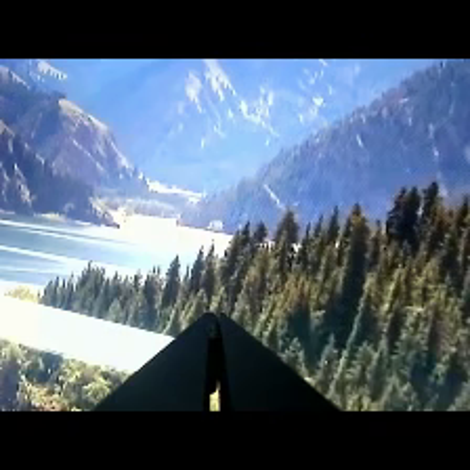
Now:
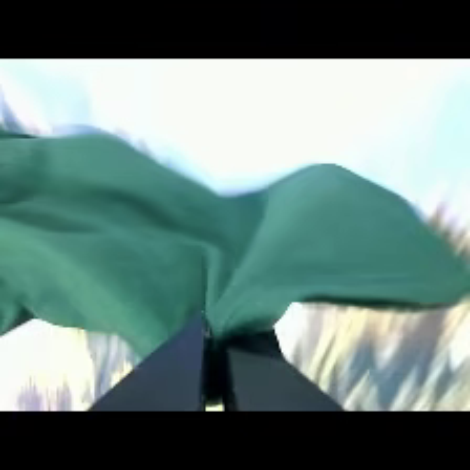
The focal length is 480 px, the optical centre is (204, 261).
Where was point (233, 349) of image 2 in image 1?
on the gripper
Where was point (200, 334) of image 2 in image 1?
on the gripper
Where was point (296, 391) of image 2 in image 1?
on the gripper
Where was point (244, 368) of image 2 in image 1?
on the gripper
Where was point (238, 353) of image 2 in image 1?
on the gripper
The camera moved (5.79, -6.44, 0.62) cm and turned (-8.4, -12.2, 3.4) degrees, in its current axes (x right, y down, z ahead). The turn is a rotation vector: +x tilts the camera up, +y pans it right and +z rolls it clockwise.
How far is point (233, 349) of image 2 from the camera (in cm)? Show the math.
Same point in image 1: it moves with the camera, so can't triangulate
Estimated depth ≈ 13.6 cm
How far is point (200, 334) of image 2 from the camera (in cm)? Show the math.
Same point in image 1: it moves with the camera, so can't triangulate
Estimated depth ≈ 14.5 cm
